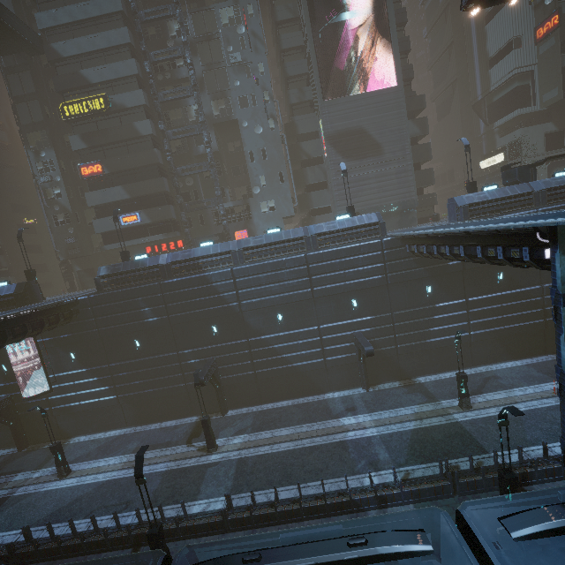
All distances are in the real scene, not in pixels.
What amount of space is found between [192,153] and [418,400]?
3398 centimetres

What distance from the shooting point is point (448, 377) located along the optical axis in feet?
75.1

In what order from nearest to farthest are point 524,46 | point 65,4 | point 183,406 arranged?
point 183,406
point 65,4
point 524,46

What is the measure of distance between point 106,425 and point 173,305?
41.5ft

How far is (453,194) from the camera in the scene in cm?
5669

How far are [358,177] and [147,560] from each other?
34.6 m

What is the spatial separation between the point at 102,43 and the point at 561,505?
45.3 metres

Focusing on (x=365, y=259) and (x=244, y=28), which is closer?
(x=365, y=259)

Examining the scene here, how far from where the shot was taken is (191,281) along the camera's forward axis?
22.7 metres

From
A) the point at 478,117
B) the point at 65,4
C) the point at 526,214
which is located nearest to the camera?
the point at 526,214

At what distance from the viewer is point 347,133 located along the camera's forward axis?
3144 cm

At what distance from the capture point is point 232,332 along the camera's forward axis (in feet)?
76.9

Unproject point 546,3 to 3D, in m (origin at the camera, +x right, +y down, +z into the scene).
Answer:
(33.05, -34.93, 35.31)

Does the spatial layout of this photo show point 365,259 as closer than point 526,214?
No

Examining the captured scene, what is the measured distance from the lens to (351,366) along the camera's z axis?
2373 centimetres

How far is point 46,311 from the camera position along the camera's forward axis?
779 inches

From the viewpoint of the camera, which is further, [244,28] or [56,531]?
[244,28]

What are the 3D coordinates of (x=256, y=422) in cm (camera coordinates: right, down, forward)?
(-202, 1084, 2189)

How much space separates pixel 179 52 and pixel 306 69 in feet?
46.6

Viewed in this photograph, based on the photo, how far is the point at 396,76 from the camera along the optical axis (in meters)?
30.6

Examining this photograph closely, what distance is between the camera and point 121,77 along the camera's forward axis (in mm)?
29516

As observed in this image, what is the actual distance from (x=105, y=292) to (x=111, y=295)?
0.61 metres

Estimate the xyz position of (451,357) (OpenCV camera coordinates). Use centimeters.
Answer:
(1408, 629, 2353)
